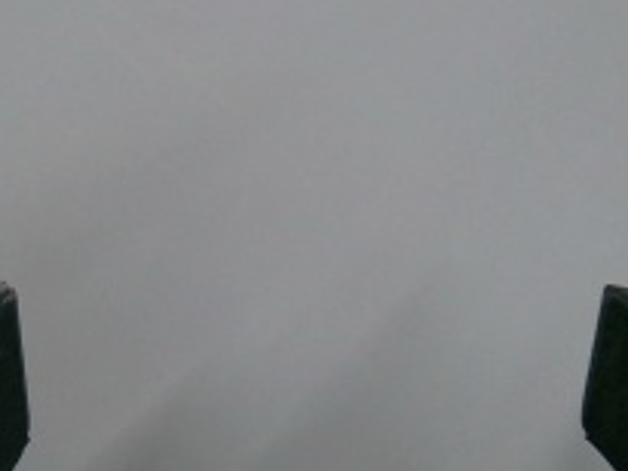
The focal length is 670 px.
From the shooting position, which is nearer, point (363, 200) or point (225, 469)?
point (225, 469)

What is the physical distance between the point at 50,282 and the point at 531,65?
0.136 metres

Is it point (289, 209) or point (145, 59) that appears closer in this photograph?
point (289, 209)

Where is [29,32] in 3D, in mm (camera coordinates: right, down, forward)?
(-83, -59, 188)

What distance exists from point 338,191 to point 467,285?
37 mm

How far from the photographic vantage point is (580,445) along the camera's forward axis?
0.431 feet

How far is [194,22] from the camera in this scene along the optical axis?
0.192 m

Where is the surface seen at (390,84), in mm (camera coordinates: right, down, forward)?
(19, -40, 182)

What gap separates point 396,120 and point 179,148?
0.056 m

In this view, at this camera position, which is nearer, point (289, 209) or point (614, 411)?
point (614, 411)

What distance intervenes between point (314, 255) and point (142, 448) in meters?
0.056

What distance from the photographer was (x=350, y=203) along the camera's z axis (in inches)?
6.30

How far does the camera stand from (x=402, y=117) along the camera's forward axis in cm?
17.5

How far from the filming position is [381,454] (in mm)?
128

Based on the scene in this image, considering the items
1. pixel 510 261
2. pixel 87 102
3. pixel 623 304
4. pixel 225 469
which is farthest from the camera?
pixel 87 102

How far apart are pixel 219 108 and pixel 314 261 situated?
0.052 meters

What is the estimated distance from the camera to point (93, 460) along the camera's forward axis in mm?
123

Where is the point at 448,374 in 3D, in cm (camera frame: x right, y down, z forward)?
(2.7, 2.9, 13.8)

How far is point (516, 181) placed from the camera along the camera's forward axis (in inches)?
6.53

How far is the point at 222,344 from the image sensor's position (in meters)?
0.139

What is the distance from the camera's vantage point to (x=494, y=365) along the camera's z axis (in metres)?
0.139

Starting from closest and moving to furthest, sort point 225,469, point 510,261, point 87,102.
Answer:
point 225,469 < point 510,261 < point 87,102
